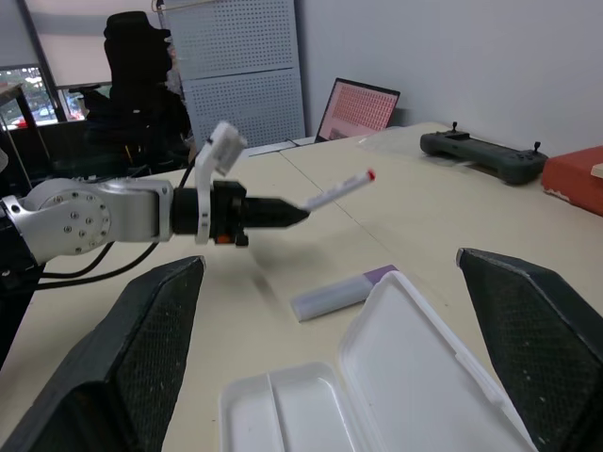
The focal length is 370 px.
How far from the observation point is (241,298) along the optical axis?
1.238 feet

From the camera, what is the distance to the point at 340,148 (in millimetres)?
786

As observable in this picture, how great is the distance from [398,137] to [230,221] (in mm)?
541

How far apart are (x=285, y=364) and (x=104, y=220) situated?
197mm

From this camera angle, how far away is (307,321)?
1.124ft

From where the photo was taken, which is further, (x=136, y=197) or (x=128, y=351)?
(x=136, y=197)

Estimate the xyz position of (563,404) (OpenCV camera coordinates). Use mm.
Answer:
(46, 31, 63)

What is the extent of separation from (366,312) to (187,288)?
8.06 inches

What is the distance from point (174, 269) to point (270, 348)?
0.818 ft

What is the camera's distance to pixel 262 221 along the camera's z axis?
384mm

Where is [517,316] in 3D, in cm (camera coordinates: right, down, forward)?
(4.6, 1.9, 7.6)

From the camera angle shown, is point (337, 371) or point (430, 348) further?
point (337, 371)

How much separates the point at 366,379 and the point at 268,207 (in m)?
0.195

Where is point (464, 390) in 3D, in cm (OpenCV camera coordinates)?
(8.4, 8.1, 18.3)

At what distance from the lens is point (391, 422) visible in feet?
0.730

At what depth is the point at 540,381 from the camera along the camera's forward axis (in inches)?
2.72

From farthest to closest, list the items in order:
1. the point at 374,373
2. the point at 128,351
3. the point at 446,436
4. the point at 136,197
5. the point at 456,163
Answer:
1. the point at 456,163
2. the point at 136,197
3. the point at 374,373
4. the point at 446,436
5. the point at 128,351

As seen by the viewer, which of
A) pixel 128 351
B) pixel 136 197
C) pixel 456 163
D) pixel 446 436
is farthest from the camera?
pixel 456 163

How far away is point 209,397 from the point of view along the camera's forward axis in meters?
0.278

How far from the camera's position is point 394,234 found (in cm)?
46.2

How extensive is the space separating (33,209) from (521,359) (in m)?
0.334

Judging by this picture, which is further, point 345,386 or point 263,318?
point 263,318

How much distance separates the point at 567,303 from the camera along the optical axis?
6.7 centimetres
